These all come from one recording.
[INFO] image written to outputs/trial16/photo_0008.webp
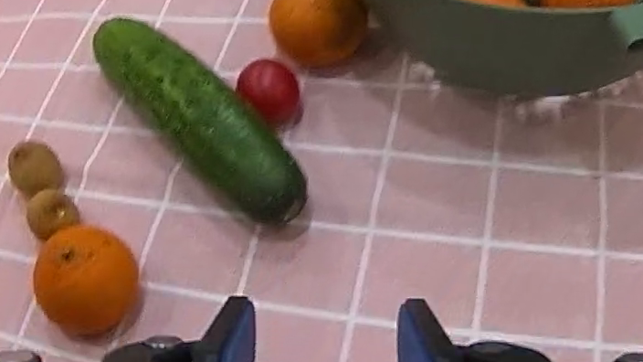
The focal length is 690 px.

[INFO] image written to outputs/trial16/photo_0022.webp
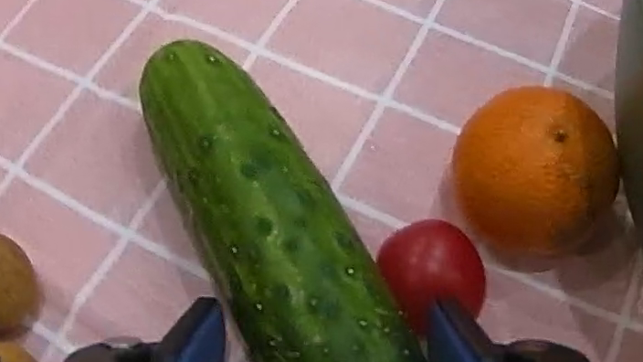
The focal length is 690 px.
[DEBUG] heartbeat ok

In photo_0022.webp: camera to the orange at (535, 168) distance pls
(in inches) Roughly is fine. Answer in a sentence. I'd estimate 7 inches.
